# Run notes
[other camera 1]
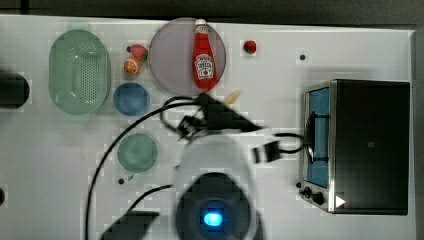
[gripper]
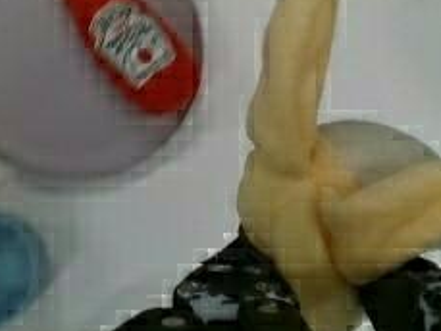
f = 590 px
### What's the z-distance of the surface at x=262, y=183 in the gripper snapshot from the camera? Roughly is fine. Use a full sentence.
Looking through the camera, the surface at x=262, y=183 in the gripper snapshot is about 16 centimeters away.

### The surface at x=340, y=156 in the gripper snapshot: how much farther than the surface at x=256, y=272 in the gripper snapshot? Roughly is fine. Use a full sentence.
With the surface at x=256, y=272 in the gripper snapshot set to zero depth, the surface at x=340, y=156 in the gripper snapshot sits at 3 centimeters.

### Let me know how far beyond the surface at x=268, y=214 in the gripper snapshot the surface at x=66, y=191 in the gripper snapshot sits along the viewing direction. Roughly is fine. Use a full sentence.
The surface at x=66, y=191 in the gripper snapshot is farther from the camera than the surface at x=268, y=214 in the gripper snapshot by 39 centimeters.

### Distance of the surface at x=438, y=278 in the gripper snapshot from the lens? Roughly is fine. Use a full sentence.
The z-distance from the camera to the surface at x=438, y=278 in the gripper snapshot is 14 centimeters.

